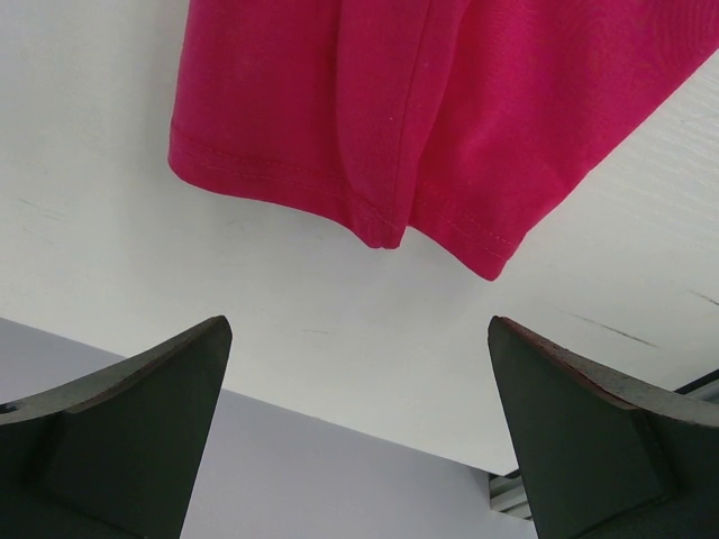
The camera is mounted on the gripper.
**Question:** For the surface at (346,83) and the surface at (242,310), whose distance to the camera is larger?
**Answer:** That would be the surface at (242,310).

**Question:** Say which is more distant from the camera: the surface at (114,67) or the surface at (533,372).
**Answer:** That's the surface at (114,67).

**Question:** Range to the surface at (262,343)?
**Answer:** Approximately 29.7 cm.

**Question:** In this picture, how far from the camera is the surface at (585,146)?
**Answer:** The surface at (585,146) sits about 16.1 cm away.

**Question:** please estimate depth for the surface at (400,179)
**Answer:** I'd say 16.7 cm.

